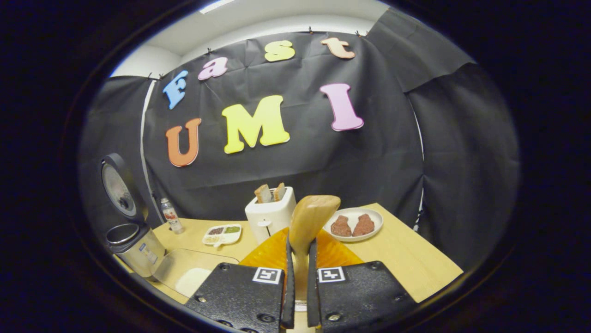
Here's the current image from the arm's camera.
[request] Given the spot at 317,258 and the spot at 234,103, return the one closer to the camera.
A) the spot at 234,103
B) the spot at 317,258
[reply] B
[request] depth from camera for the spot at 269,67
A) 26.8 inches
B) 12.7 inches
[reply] A
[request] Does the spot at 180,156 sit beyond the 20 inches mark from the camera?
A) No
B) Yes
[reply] B
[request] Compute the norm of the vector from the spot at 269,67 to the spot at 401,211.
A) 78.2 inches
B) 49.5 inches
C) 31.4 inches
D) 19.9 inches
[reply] B
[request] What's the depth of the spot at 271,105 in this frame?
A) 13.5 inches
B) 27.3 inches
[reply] B
